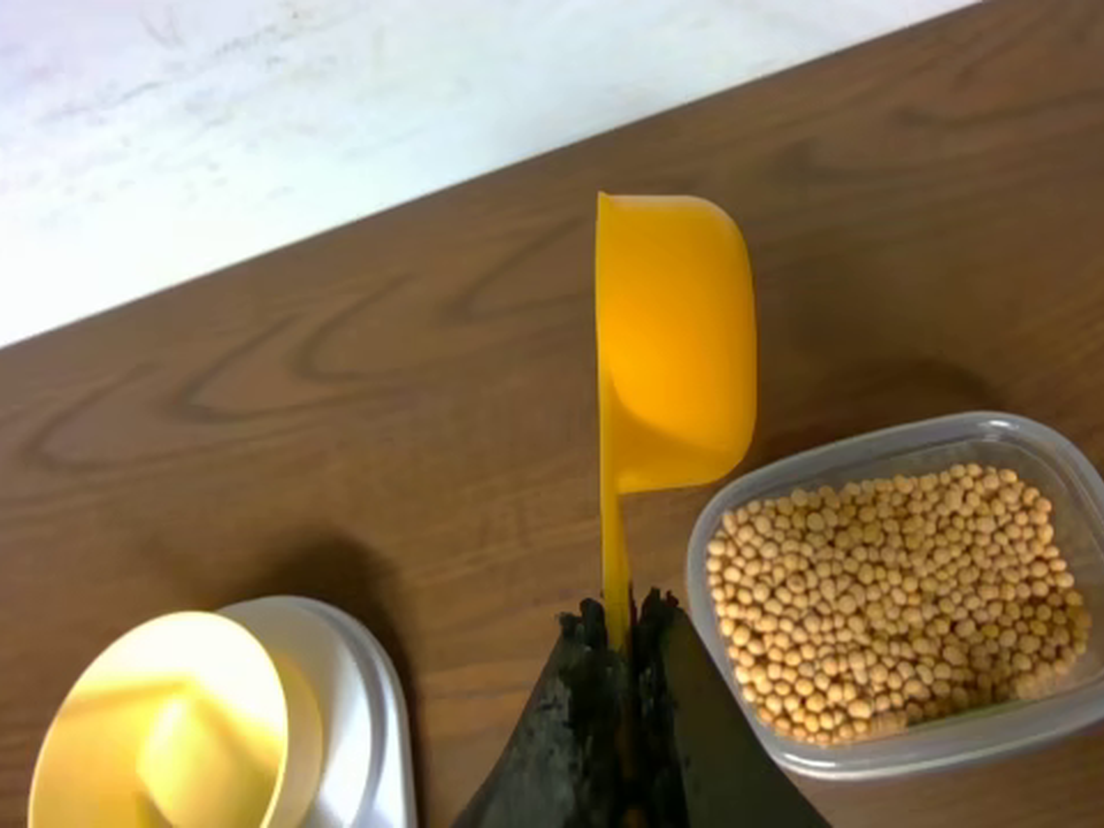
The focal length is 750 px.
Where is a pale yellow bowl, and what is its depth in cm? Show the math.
Pixel: (182, 748)
Edge pixels: (56, 719), (318, 719)
Size in the image = 318 - 56 = 262 px
True size ≈ 11.3 cm
Depth = focal length * true size / size in the image = 750 * 11.3 / 262 = 32.3 cm
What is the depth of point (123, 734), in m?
0.332
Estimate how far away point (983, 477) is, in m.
0.310
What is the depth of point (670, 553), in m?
0.374
